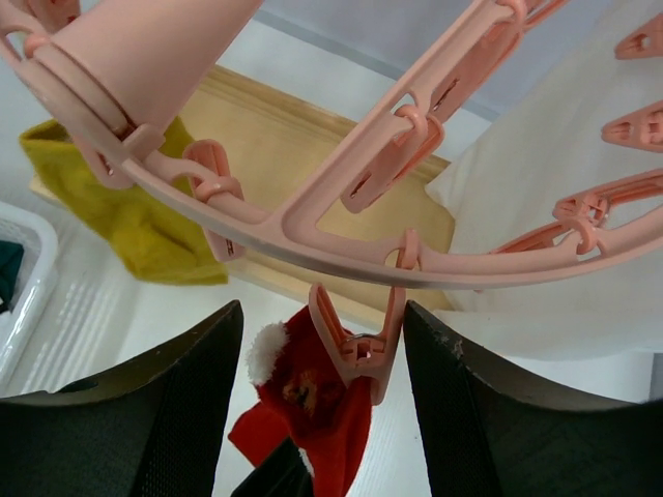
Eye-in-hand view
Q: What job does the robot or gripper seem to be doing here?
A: It seems to be hanging a small red cloth item on a clip, or taking it off.
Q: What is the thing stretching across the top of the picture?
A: A pink plastic hanger with clips
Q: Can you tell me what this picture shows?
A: A black two-fingered gripper reaches toward a red item with white fluffy trim at a clip on a pink plastic hanger, with a yellow-green cloth and a white basket in the background.
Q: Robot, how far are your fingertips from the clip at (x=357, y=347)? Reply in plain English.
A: From the fingertips, the distance to the clip at (x=357, y=347) comes to 2.0cm.
